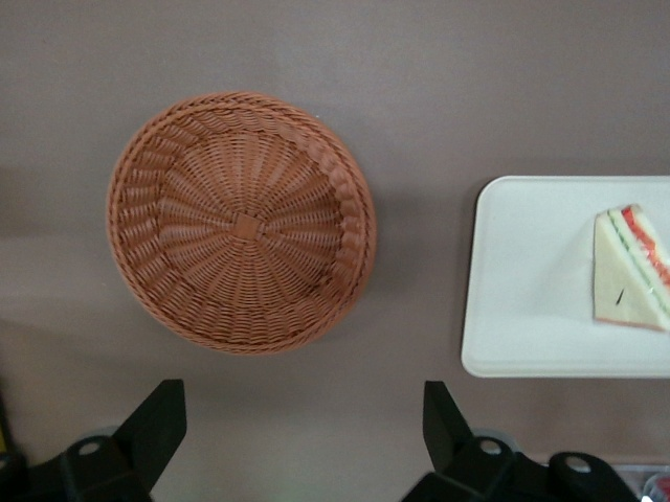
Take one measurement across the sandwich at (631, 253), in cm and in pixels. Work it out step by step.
Real span ~ 15.3 cm
Edge pixels: (631, 204), (631, 326)
Apparent span = 326 - 204 = 122 px
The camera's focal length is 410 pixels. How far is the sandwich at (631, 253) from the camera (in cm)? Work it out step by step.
Depth = focal length * real span / apparent span = 410 * 15.3 / 122 = 51.4 cm
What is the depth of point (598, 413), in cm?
56.7
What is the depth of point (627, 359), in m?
0.541
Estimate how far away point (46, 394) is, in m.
0.567
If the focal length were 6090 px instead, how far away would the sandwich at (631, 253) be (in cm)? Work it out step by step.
Depth = focal length * real span / apparent span = 6090 * 15.3 / 122 = 763.7 cm
